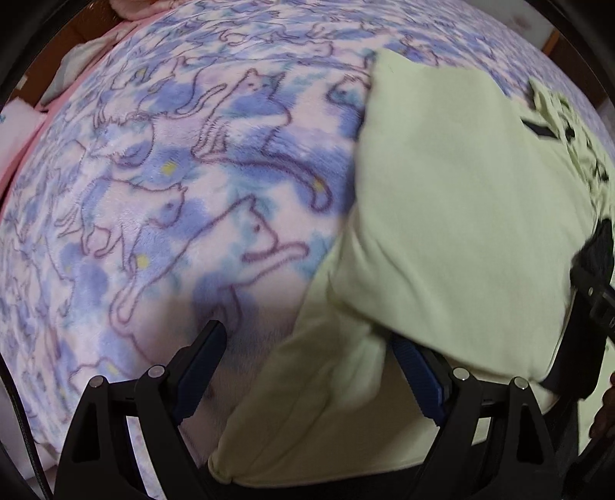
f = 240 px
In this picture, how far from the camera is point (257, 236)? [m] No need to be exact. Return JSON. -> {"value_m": 0.13}
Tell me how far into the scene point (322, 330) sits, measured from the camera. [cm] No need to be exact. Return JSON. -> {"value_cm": 11}
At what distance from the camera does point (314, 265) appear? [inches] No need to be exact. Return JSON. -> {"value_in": 5}
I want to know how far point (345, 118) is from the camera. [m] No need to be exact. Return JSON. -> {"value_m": 0.14}
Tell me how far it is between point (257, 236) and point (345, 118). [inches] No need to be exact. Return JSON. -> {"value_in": 4}
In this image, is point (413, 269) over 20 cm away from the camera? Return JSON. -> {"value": false}
